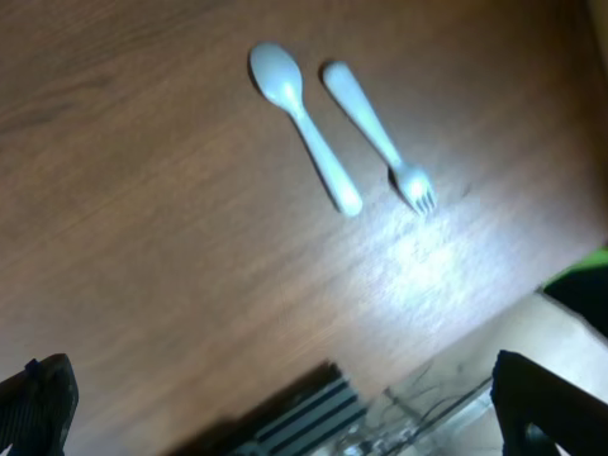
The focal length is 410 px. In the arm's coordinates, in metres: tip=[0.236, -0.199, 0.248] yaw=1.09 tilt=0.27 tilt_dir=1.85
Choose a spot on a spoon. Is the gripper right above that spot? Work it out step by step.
Spoon: at (275, 70)
Going straight down, the gripper lands at: (214, 193)
Offset right in the image ≈ 0.048 m
Offset up in the image ≈ 0.096 m
Image right, in the arm's axes = (cos(yaw), sin(yaw)) = (cos(1.09), sin(1.09)) = (0.462, 0.887)
Image up, in the arm's axes = (-sin(yaw), cos(yaw)) = (-0.887, 0.462)
Move = offset right × image right + offset up × image up = 0.048 × (0.462, 0.887) + 0.096 × (-0.887, 0.462) = (-0.063, 0.087) m
Goal = tip + move = (0.236, -0.199) + (-0.063, 0.087) = (0.173, -0.112) m
Distance to move = √((-0.063)² + 0.087²) = 0.107 m
Lined up (within 0.02 m)? 0.107 ≥ 0.02, so no
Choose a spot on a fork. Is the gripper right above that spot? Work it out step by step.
Fork: at (411, 177)
Going straight down, the gripper lands at: (214, 193)
Offset right in the image ≈ 0.168 m
Offset up in the image ≈ 0.012 m
Image right, in the arm's axes = (cos(yaw), sin(yaw)) = (cos(1.09), sin(1.09)) = (0.462, 0.887)
Image up, in the arm's axes = (-sin(yaw), cos(yaw)) = (-0.887, 0.462)
Move = offset right × image right + offset up × image up = 0.168 × (0.462, 0.887) + 0.012 × (-0.887, 0.462) = (0.067, 0.155) m
Goal = tip + move = (0.236, -0.199) + (0.067, 0.155) = (0.303, -0.044) m
Distance to move = √(0.067² + 0.155²) = 0.169 m
Lined up (within 0.02 m)? 0.169 ≥ 0.02, so no
